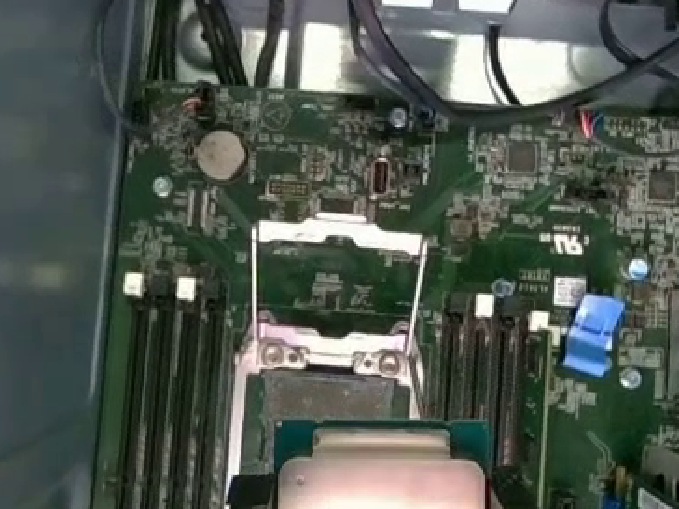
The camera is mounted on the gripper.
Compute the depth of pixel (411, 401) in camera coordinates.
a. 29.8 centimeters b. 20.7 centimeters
a. 29.8 centimeters
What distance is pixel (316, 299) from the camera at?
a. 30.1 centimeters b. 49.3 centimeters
a. 30.1 centimeters
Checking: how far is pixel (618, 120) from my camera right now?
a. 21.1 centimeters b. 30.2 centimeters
b. 30.2 centimeters
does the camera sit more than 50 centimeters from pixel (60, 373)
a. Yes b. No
b. No
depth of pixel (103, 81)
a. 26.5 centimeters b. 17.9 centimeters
a. 26.5 centimeters
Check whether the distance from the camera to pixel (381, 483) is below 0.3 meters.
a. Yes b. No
a. Yes
